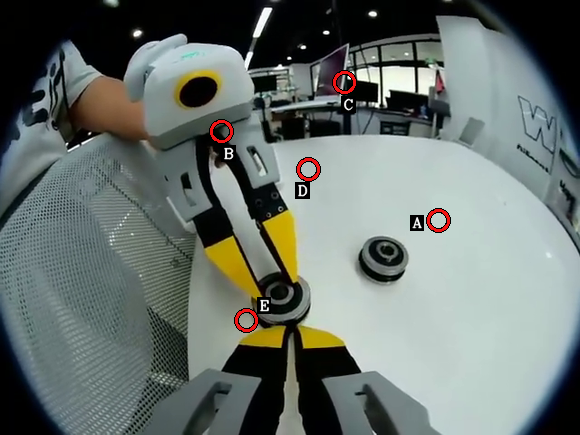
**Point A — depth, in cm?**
around 19.6 cm

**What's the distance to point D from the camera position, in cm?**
around 32.7 cm

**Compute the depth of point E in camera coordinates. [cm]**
around 13.1 cm

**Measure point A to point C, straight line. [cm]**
around 56.9 cm

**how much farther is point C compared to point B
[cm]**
around 37.9 cm

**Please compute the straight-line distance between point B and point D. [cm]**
around 23.7 cm

